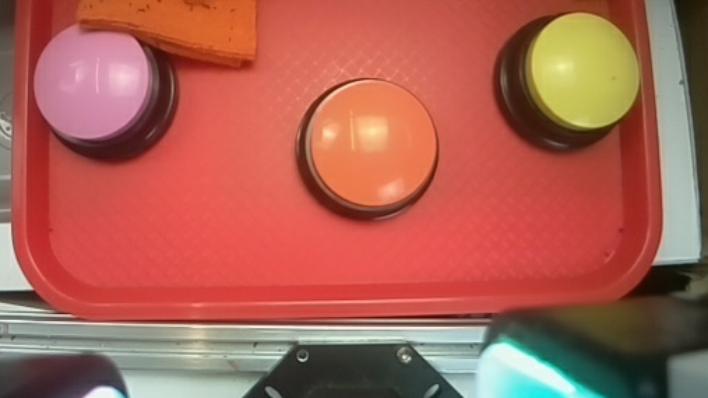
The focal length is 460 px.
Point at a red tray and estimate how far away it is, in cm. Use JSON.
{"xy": [306, 268], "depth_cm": 29.3}
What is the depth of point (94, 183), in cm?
29.6
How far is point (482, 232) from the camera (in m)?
0.293
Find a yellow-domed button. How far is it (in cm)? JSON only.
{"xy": [577, 73], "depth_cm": 26.6}
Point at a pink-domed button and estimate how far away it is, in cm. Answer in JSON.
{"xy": [99, 88], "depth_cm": 26.1}
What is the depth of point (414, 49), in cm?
29.5
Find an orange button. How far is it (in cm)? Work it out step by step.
Location: (367, 147)
Opposite edges: (299, 149), (437, 149)
Size in the image = 437 - 299 = 138 px
Physical size ≈ 8.2 cm
Depth = focal length * physical size / size in the image = 460 * 8.2 / 138 = 27.3 cm
